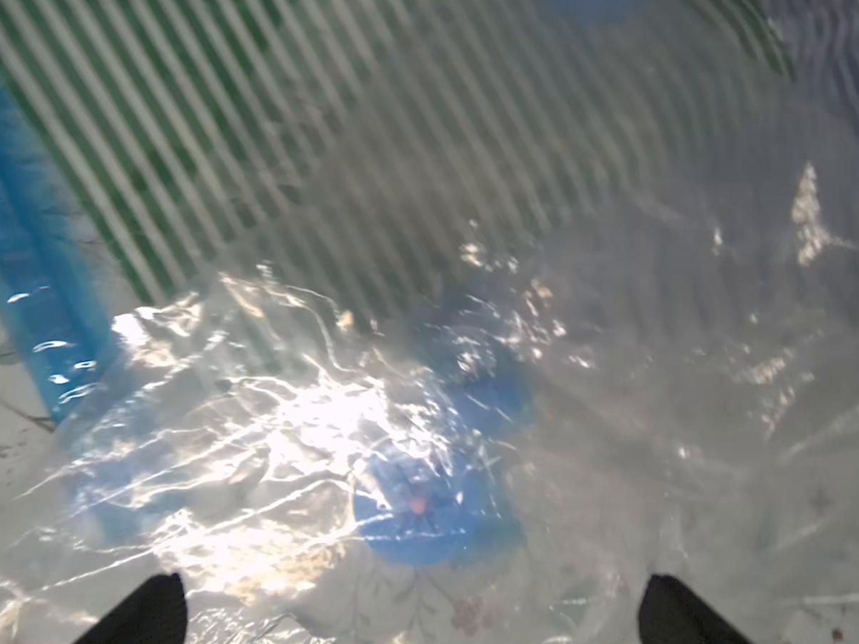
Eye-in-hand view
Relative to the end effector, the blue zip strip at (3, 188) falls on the left.
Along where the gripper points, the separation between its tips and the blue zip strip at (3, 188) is 12.1cm.
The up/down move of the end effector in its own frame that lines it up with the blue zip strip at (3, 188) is 5.2cm up.
